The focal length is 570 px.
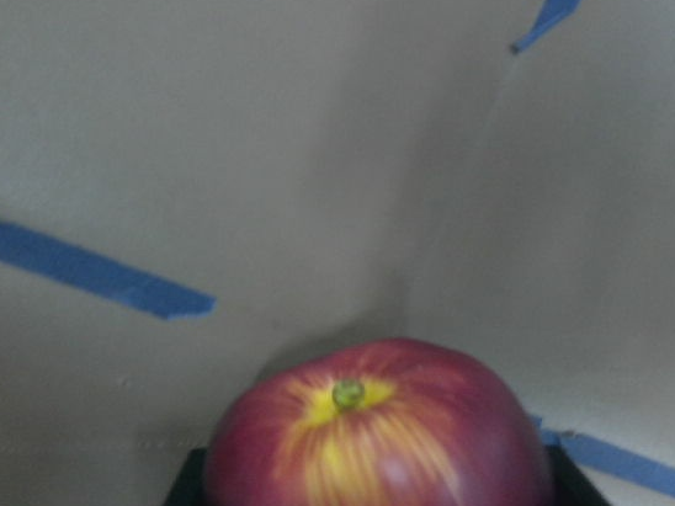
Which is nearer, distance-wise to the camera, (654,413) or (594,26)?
(594,26)

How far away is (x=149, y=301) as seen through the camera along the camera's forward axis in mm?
147

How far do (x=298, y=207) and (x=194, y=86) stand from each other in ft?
0.132

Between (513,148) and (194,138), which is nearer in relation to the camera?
(194,138)

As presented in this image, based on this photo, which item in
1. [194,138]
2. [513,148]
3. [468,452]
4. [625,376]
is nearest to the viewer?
[468,452]

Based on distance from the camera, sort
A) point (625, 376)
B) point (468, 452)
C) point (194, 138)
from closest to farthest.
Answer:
point (468, 452), point (194, 138), point (625, 376)

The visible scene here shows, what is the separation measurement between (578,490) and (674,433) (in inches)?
3.82

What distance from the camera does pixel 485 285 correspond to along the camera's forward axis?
170 millimetres

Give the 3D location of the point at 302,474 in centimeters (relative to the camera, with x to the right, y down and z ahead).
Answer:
(-0.7, 4.6, 11.7)

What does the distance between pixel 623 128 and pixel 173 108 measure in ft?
0.429

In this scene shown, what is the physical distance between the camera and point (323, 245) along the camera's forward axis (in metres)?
0.156

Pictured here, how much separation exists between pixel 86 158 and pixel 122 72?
0.023 m

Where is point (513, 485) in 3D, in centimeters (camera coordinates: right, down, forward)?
(3.6, 4.8, 11.8)

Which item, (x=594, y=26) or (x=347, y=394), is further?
(x=594, y=26)

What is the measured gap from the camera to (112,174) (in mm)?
141

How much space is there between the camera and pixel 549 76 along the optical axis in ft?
0.543

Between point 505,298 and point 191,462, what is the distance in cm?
10.0

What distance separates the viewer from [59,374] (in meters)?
0.144

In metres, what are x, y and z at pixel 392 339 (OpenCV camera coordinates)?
(0.014, 0.022, 0.148)

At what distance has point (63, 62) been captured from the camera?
13.5 cm

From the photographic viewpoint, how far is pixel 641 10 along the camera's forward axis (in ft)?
0.556

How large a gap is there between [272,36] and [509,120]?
70 millimetres

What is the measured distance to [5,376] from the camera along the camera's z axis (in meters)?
0.141
